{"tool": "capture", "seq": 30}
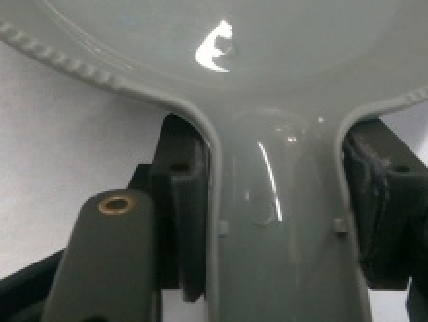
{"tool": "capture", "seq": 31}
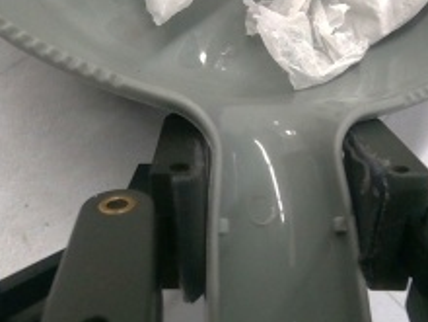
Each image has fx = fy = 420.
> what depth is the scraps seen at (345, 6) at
roughly 11.6 cm
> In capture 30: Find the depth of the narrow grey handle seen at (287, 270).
roughly 8.2 cm
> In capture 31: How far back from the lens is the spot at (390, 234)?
roughly 7.5 cm
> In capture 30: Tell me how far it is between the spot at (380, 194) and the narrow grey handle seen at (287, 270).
roughly 2.3 cm
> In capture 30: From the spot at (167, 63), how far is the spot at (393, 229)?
roughly 7.1 cm
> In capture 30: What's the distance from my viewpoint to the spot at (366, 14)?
roughly 12.8 cm
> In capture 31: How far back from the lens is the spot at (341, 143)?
roughly 9.0 cm
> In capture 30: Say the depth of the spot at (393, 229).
roughly 7.7 cm
